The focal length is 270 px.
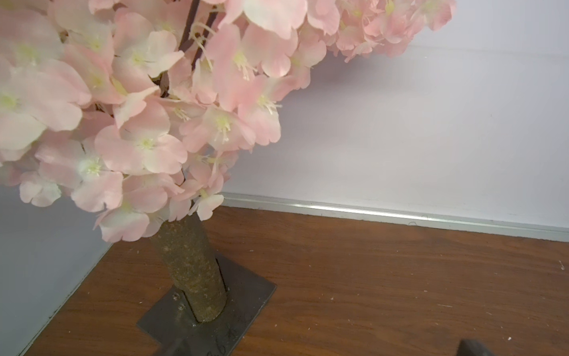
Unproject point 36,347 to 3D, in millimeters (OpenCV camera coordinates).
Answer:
(-318, 205, 390)

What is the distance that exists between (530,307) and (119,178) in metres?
0.53

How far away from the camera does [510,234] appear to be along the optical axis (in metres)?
0.46

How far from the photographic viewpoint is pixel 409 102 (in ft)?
1.26

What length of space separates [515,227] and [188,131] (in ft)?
1.93

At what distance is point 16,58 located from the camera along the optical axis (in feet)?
0.38

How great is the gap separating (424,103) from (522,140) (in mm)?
171

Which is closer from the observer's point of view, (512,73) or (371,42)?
(371,42)

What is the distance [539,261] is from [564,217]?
116 millimetres

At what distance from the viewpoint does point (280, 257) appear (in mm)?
459

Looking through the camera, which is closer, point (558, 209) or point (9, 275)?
point (9, 275)

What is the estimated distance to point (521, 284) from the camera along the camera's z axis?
1.235 ft

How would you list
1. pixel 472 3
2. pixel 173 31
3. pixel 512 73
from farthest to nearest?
1. pixel 512 73
2. pixel 472 3
3. pixel 173 31

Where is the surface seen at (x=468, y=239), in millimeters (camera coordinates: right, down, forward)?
(340, 108, 451)

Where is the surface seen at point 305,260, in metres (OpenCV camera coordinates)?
(0.038, 0.132, 0.451)

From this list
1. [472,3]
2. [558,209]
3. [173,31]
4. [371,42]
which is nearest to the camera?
[173,31]

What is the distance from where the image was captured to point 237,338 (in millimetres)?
365

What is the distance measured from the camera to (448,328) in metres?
0.34

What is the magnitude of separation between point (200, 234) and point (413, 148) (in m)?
0.34

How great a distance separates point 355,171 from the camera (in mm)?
475

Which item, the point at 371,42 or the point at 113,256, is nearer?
the point at 371,42

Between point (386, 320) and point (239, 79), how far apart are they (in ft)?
1.23

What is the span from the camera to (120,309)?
16.36 inches
